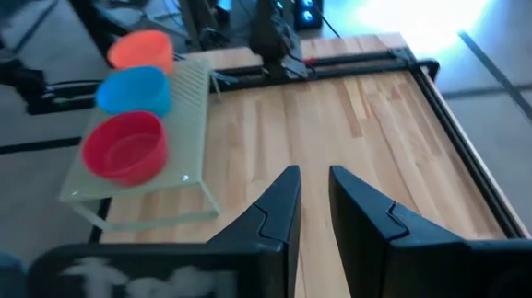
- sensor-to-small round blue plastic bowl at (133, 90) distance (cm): 54.8
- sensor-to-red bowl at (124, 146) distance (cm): 49.9
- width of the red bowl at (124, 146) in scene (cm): 12.4
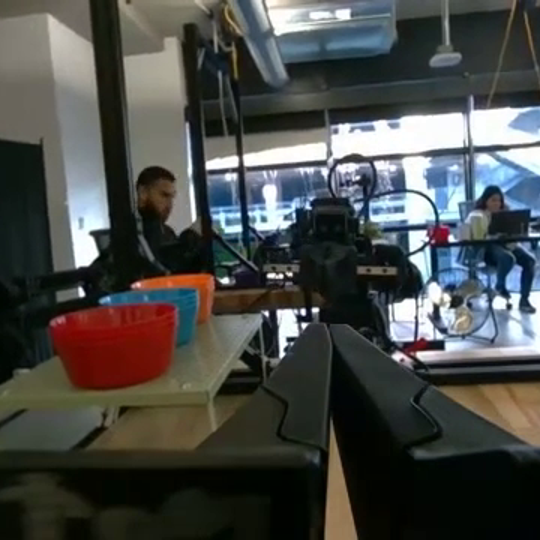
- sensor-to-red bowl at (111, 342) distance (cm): 42.0
